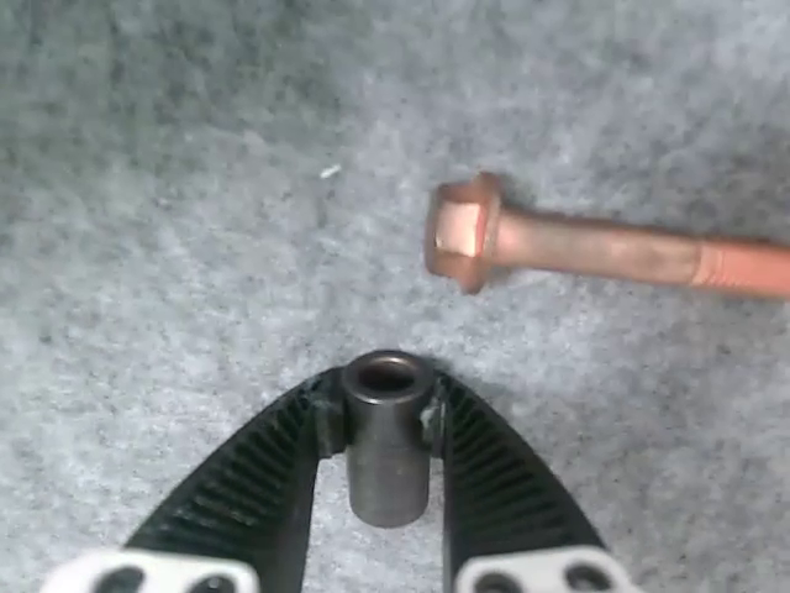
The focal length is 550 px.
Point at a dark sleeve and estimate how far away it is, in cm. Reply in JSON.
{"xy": [385, 463], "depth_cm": 11.3}
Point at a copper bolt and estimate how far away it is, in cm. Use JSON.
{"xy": [580, 247], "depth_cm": 9.5}
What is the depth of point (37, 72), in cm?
9.6
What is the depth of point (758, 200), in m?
0.099
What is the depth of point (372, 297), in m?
0.112
